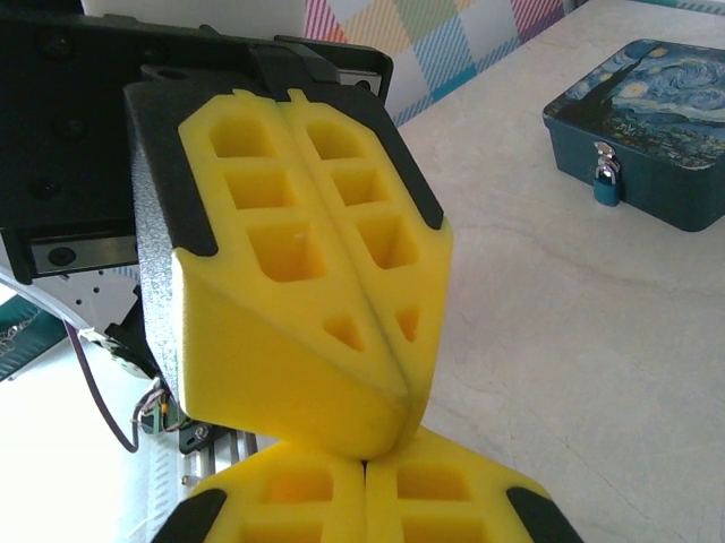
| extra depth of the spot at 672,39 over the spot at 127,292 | 9.4cm |
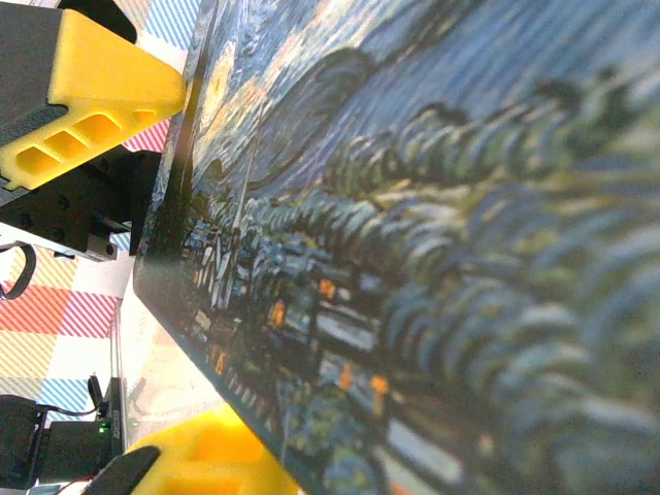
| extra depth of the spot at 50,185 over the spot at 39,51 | 5.2cm |
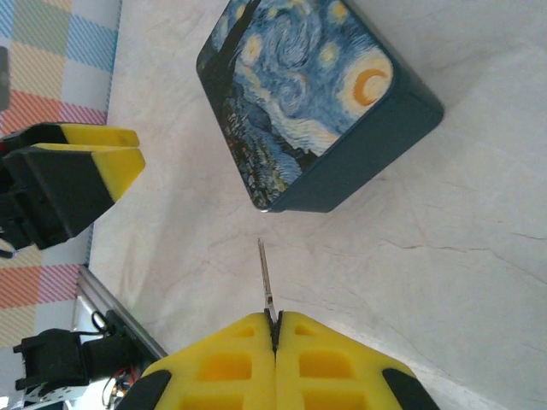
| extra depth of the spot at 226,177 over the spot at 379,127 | 19.4cm |
